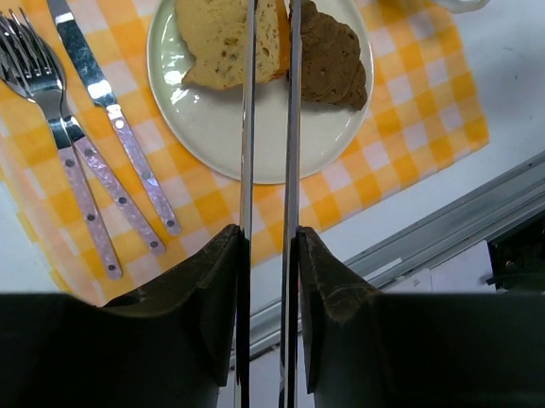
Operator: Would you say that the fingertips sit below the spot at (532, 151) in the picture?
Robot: Yes.
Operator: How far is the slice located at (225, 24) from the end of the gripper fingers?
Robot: Approx. 19.8 cm.
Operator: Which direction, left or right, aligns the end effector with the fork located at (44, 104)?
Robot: Left.
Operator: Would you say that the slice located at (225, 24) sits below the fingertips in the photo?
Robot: No.
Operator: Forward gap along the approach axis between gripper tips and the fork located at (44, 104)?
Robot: Approx. 14.8 cm.
